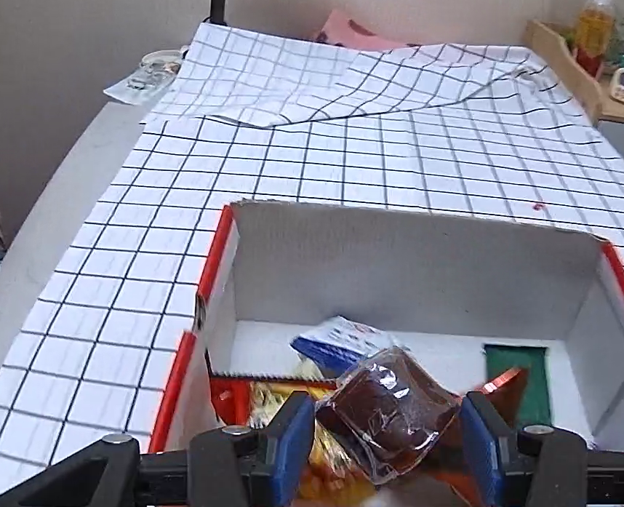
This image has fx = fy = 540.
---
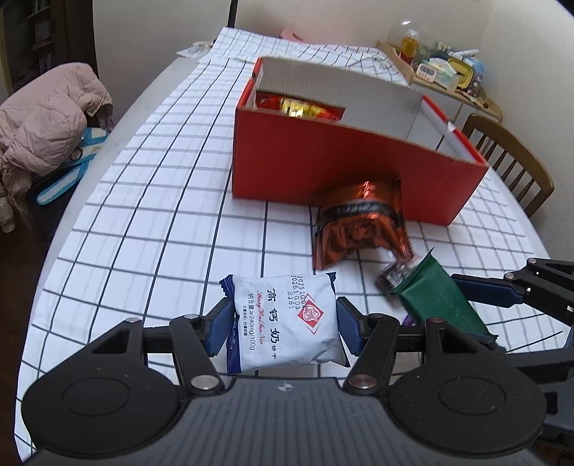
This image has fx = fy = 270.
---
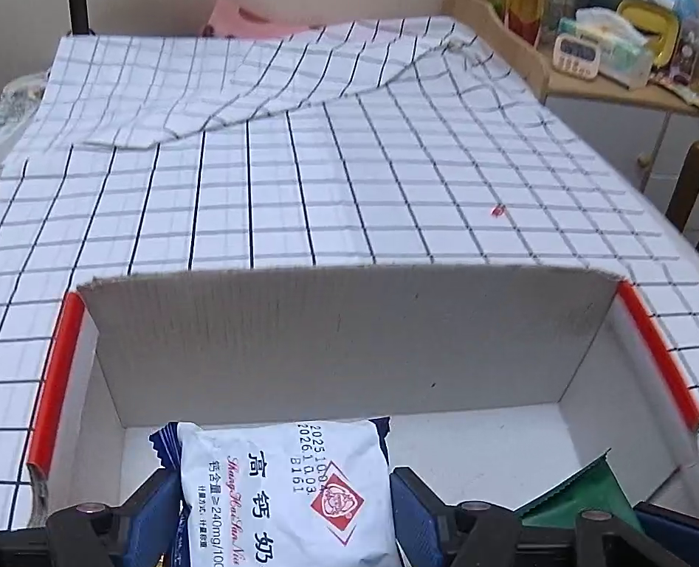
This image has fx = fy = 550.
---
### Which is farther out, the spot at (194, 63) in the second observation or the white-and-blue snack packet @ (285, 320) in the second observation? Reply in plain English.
The farther one is the spot at (194, 63) in the second observation.

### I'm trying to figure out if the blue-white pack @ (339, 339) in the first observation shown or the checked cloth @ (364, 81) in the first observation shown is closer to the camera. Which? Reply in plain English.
The blue-white pack is nearer.

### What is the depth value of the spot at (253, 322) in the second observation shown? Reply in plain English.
I'd estimate 14.2 cm.

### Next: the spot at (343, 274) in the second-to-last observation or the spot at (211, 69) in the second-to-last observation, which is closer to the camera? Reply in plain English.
The spot at (343, 274) in the second-to-last observation, by the look of it.

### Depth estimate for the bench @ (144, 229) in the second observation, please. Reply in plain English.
Depth: 24.0 cm.

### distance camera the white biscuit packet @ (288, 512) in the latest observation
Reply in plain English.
Somewhere near 13.2 cm.

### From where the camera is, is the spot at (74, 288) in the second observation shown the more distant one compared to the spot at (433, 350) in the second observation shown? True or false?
True

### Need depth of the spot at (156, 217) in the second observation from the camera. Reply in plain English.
Roughly 25.2 cm.

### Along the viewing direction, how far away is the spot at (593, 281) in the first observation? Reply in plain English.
Depth: 37.0 cm.

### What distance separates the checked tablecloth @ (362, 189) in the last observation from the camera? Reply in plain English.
Roughly 50.7 cm from the viewpoint.

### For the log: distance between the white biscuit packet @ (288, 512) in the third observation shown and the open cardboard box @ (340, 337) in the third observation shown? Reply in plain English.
~14.1 cm

